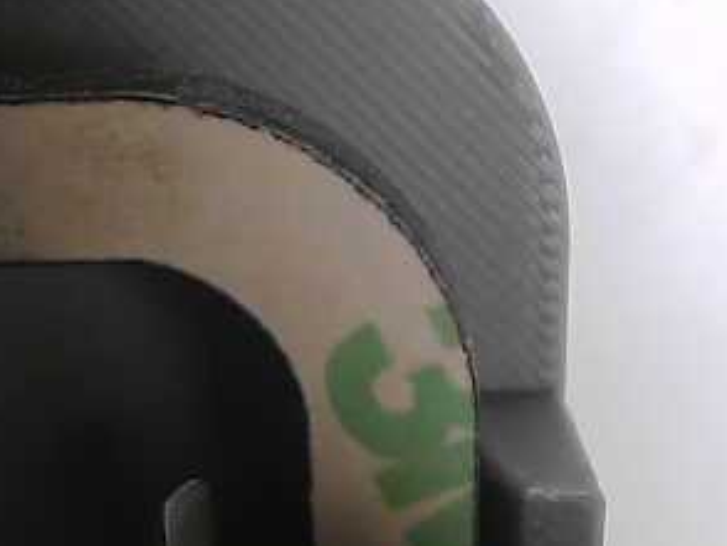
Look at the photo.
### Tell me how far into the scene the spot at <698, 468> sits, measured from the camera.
~0.199 meters

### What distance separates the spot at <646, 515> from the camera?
~0.200 meters

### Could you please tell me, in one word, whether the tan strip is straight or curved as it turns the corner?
Curved

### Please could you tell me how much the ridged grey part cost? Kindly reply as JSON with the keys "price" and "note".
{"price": null, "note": "The cost can't be told from the photo."}

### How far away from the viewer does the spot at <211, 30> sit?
~0.132 meters

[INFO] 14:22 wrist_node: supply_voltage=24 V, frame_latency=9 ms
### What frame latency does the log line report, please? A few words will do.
9 ms

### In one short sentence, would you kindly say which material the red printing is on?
The printing is green rather than red, and it is on the tan strip.

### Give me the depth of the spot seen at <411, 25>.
~0.132 meters

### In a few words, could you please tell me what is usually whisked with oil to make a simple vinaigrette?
Vinegar, often with mustard

